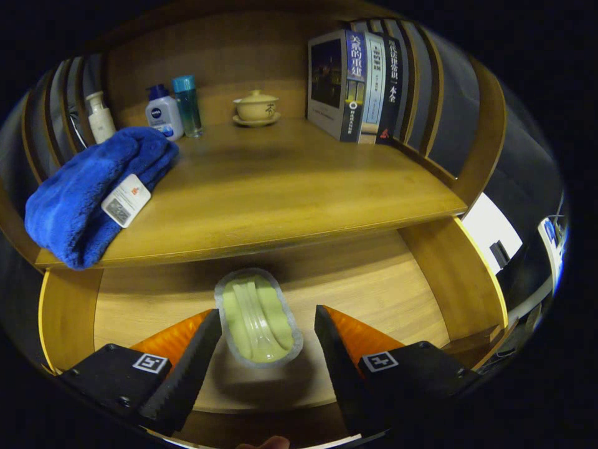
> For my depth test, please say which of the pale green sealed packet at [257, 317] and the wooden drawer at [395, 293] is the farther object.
The wooden drawer.
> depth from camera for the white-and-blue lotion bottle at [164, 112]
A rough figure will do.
0.25m.
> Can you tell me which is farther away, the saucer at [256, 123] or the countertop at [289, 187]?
The saucer.
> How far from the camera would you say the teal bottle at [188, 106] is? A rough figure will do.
0.26m.
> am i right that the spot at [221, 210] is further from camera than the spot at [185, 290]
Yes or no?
No.
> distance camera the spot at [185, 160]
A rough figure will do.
0.24m.
